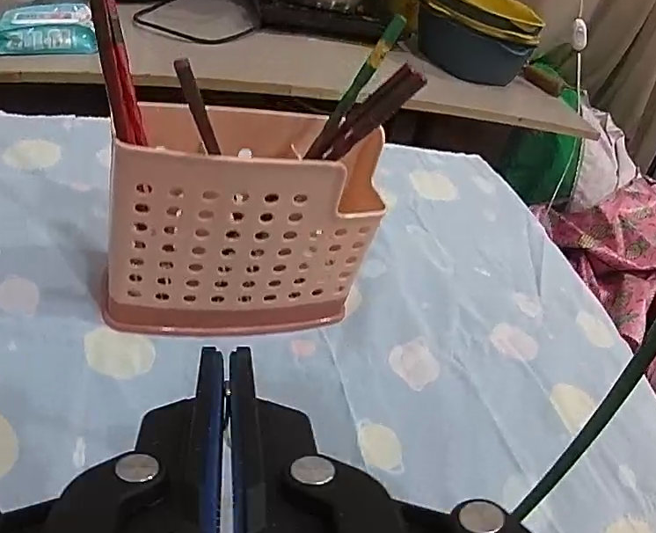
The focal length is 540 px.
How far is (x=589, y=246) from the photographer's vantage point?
1019mm

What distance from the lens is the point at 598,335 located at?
0.507 m

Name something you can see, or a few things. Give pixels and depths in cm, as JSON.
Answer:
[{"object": "pink perforated basket", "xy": [239, 249], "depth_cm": 34.0}]

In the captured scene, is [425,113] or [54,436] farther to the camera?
[425,113]

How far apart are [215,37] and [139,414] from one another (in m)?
0.640

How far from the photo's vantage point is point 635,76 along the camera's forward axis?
1.257 meters

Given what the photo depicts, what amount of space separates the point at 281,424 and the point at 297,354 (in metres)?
0.293

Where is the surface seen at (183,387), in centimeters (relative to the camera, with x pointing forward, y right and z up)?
(34.2, -9.3, -8.1)

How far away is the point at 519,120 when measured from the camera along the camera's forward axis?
0.852m

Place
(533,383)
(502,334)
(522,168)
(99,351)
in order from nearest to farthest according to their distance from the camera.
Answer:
1. (99,351)
2. (533,383)
3. (502,334)
4. (522,168)

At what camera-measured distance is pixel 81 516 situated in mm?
64

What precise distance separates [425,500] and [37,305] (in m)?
0.299

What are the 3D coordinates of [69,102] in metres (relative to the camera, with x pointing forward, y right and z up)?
(0.632, -0.338, 0.216)

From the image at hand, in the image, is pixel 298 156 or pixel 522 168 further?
pixel 522 168

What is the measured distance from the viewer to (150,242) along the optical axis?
1.044ft

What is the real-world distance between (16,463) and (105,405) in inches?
2.74

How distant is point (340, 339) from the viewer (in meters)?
0.413

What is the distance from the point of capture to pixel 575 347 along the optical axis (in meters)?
0.481
